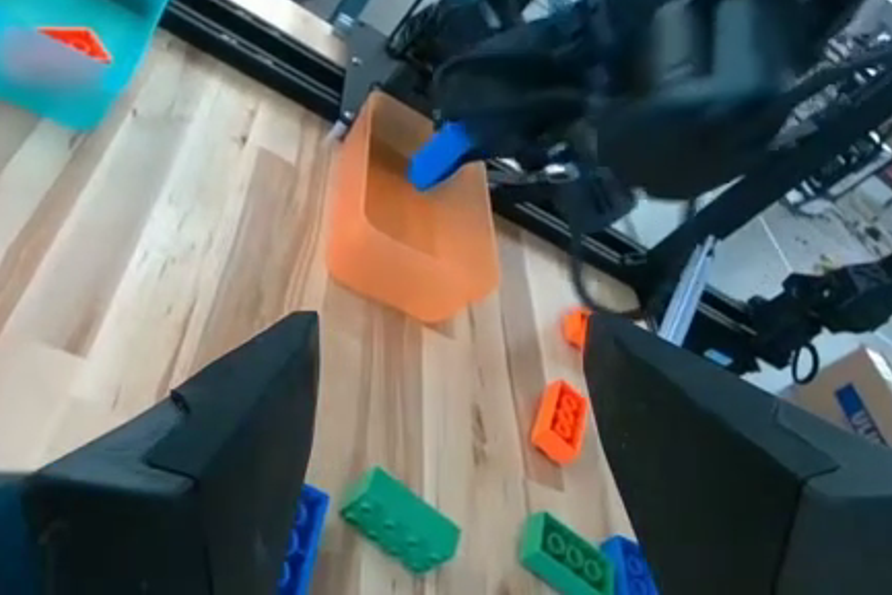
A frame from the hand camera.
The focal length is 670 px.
Q1. If I poke the blue block at pixel (310, 536) on its left side, will it slide toward the centre of the photo?
A1. yes

Q2. If the left half of the photo were blacked out, could you still see the blue block at pixel (310, 536)?
A2. no

